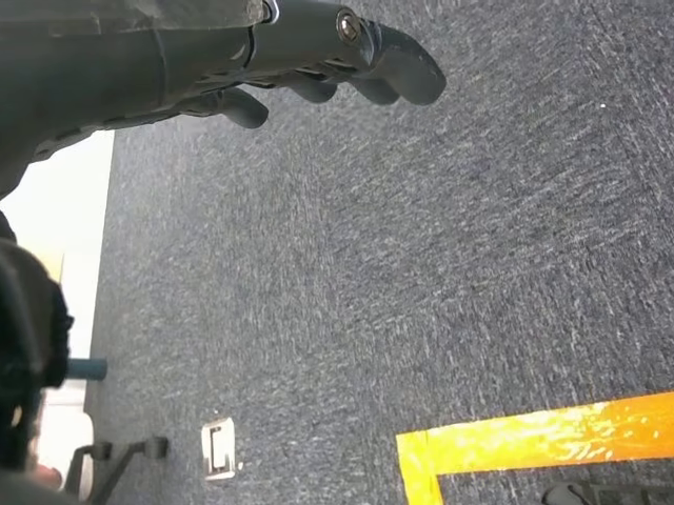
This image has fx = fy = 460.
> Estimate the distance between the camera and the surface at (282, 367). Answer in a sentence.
The surface at (282, 367) sits 78.4cm from the camera.
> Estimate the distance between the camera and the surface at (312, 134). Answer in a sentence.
The surface at (312, 134) sits 85.8cm from the camera.
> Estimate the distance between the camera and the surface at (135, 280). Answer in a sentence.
The surface at (135, 280) sits 133.7cm from the camera.
